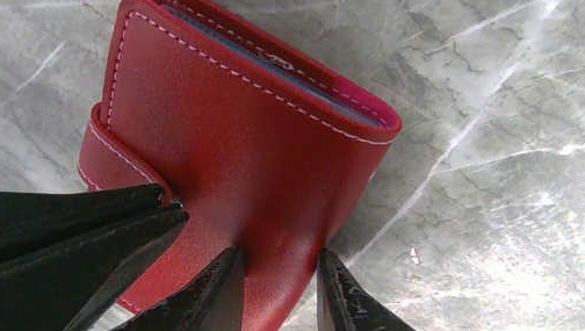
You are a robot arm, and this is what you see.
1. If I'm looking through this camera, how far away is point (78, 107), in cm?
Depth: 16.5 cm.
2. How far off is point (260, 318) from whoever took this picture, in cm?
The camera is 15.3 cm from point (260, 318).
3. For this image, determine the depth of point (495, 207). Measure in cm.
Maybe 12.9 cm.
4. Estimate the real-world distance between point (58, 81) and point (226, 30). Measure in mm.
69 mm
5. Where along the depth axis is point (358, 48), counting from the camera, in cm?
The camera is 12.5 cm from point (358, 48).
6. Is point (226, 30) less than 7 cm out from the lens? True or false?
false
